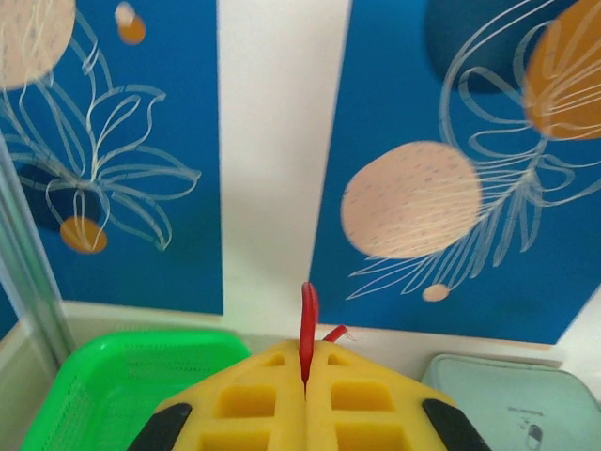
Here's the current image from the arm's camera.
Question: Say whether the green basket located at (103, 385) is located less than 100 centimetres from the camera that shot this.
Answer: yes

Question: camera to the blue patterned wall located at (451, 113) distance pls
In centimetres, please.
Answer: 39.3 centimetres

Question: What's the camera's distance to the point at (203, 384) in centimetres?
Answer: 7.1 centimetres

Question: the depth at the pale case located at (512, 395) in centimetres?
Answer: 55.3 centimetres

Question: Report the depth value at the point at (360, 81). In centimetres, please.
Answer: 37.7 centimetres

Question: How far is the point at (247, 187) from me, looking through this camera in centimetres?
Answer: 44.9 centimetres

